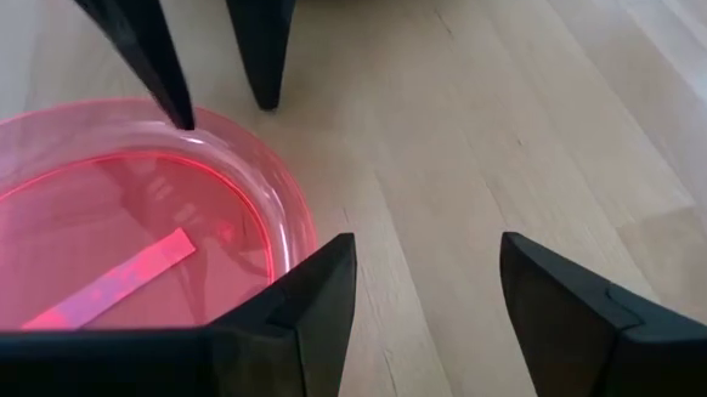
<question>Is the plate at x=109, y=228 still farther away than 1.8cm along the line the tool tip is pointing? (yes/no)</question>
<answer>yes</answer>
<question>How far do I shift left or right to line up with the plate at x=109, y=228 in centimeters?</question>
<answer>left: 12cm</answer>
